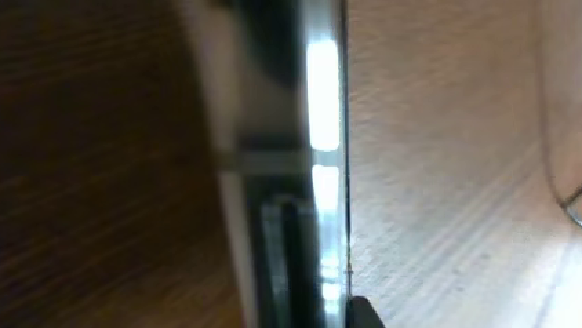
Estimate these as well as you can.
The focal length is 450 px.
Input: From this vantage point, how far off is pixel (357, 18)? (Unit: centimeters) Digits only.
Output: 13.8
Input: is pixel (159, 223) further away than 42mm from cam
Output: yes
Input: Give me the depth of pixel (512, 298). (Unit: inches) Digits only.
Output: 10.6
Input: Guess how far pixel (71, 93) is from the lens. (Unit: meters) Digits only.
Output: 0.086
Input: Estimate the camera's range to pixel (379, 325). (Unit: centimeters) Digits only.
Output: 7.6
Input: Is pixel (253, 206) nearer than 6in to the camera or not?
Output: yes
